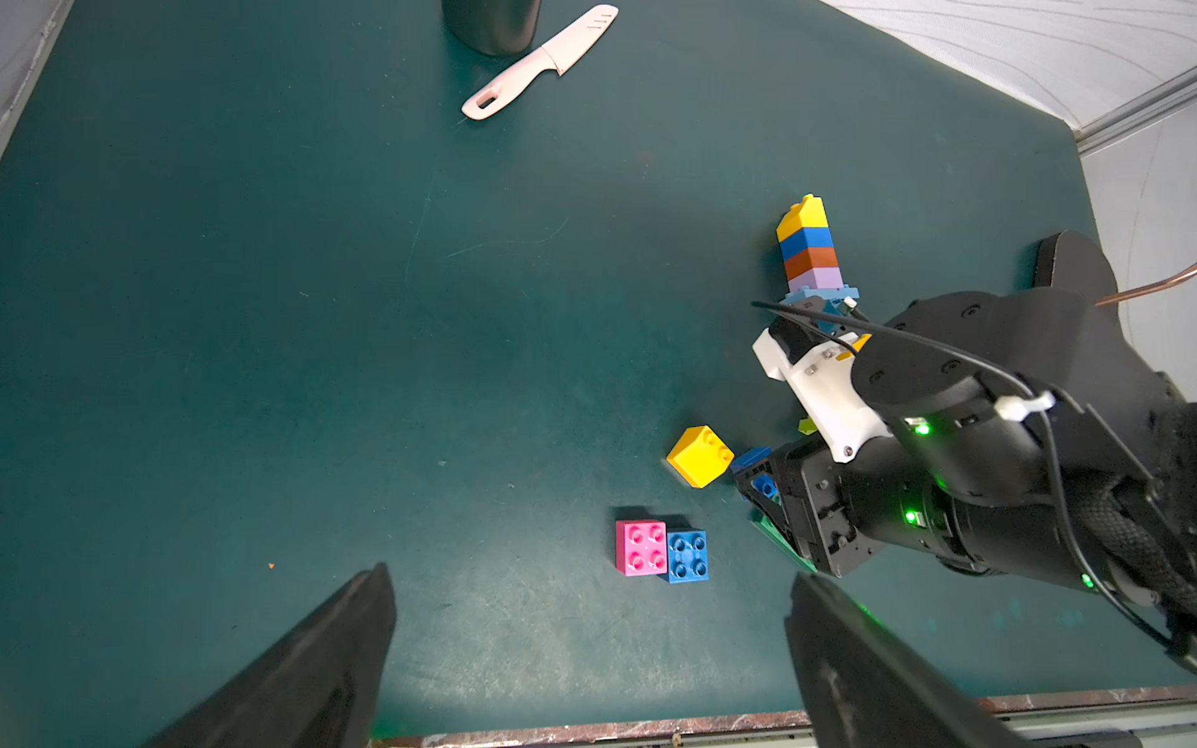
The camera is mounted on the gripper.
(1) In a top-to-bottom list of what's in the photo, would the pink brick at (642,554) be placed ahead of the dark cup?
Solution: No
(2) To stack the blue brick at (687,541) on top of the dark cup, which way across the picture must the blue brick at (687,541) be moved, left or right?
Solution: Left
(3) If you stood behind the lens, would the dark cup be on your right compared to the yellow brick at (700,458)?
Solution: No
